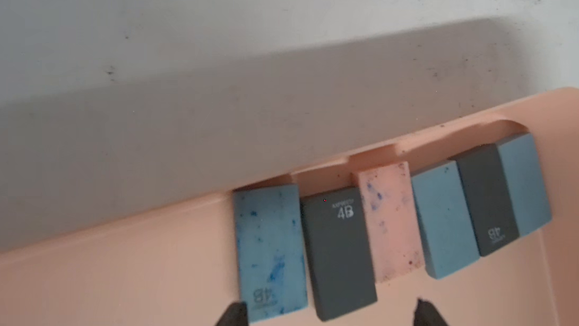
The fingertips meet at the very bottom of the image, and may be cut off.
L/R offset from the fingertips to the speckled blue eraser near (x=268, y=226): Left 1 inch.
